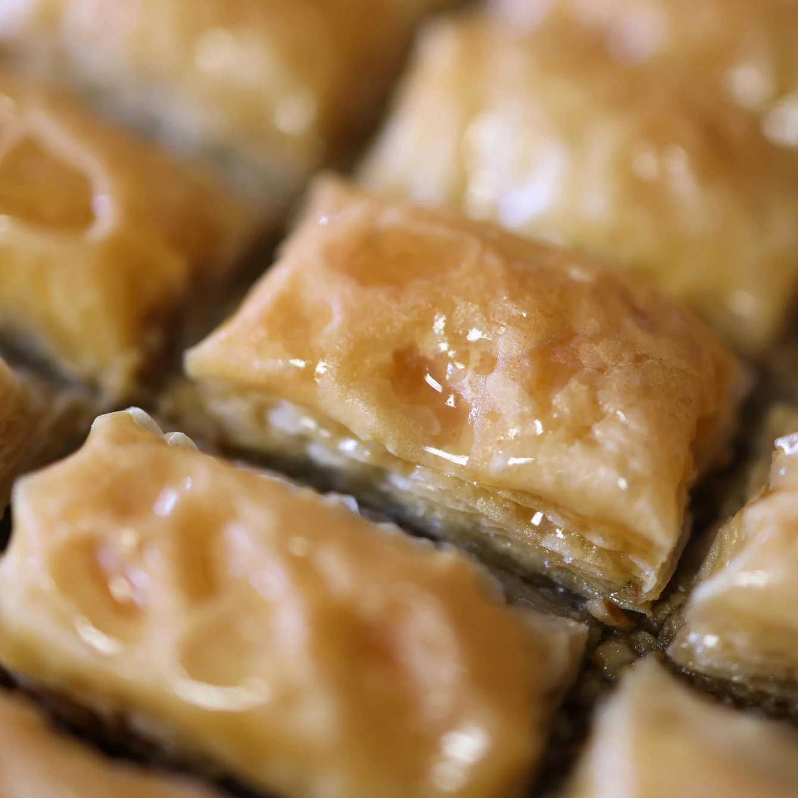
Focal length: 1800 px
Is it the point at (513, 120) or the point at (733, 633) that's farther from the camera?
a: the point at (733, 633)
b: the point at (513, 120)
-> b
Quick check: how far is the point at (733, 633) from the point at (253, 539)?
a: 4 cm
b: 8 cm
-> a
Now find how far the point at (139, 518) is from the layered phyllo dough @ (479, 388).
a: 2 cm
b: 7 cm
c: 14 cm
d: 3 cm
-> d
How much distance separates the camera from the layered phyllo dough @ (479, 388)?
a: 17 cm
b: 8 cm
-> a
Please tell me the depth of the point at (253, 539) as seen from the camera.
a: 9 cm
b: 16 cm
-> b
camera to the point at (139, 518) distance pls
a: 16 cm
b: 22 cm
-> a
